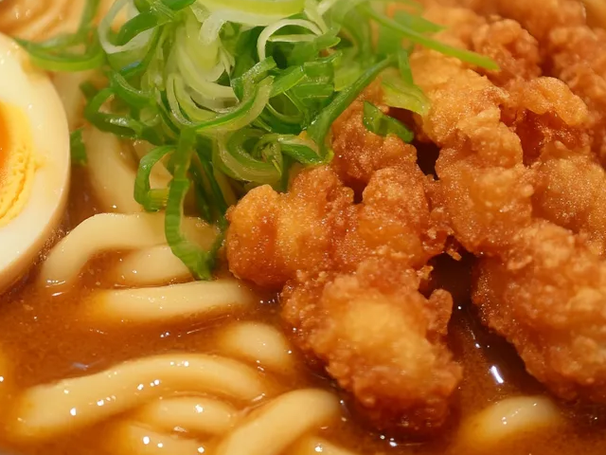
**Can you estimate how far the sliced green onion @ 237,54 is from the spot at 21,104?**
The vector from the spot at 21,104 to the sliced green onion @ 237,54 has a length of 4.0 cm.

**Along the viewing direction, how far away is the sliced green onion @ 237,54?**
The sliced green onion @ 237,54 has a depth from the camera of 23.3 cm.

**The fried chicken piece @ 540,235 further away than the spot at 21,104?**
no

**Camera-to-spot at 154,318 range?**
The estimated depth of the spot at 154,318 from the camera is 22.3 cm.

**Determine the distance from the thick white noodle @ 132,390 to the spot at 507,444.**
In the real scene, the thick white noodle @ 132,390 and the spot at 507,444 are separated by 5.9 cm, point to point.

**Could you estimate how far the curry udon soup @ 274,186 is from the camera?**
The curry udon soup @ 274,186 lies at roughly 22.8 cm from the camera.

